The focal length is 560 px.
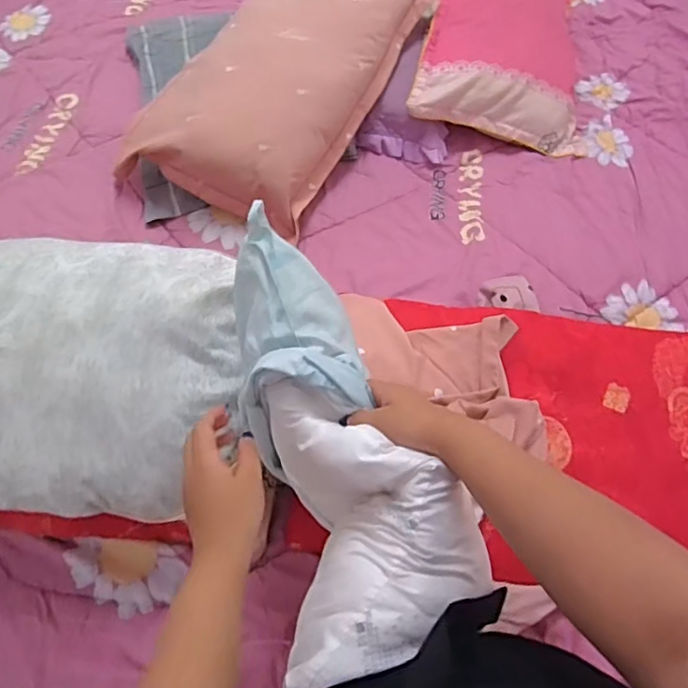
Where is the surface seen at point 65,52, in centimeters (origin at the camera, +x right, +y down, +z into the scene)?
(-69.3, -72.7, 129.5)

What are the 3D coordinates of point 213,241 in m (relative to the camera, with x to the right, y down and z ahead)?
(-0.248, -0.202, 1.050)

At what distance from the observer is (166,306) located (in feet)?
2.352

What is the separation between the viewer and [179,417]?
0.697 meters

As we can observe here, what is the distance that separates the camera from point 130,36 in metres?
1.235

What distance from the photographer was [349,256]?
1.019 metres

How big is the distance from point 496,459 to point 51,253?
61.2 centimetres

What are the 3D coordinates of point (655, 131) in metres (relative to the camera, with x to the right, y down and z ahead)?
(0.671, -0.459, 1.110)

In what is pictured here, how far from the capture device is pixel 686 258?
97.3 cm

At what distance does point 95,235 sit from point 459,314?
0.679m

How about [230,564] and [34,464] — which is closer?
[230,564]

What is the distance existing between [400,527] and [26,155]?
1.125 m

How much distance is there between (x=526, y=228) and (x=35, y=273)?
81.5 cm

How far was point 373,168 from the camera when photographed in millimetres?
1111

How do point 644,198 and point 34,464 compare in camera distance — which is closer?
point 34,464

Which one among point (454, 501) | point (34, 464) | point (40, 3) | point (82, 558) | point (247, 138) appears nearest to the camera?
point (454, 501)

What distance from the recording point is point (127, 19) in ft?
4.426

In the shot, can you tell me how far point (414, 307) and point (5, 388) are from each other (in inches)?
22.36

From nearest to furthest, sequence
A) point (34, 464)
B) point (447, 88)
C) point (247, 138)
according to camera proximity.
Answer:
point (34, 464) → point (247, 138) → point (447, 88)

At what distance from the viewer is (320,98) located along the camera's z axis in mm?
977

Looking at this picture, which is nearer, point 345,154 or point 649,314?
point 649,314

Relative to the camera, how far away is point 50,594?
2.673ft

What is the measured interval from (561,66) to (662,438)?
2.668 feet
